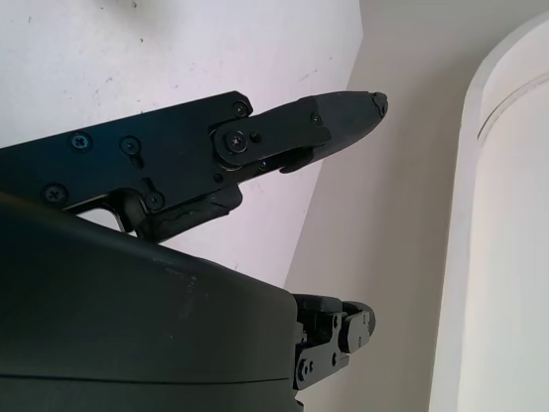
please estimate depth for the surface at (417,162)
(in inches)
I'd say 41.5 in.
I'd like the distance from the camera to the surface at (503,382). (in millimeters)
Maybe 715 mm.
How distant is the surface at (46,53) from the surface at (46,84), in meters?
Best guess: 0.019 m.
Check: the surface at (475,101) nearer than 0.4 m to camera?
no
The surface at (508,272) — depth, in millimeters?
It's roughly 802 mm from the lens.
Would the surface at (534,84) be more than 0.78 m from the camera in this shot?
yes
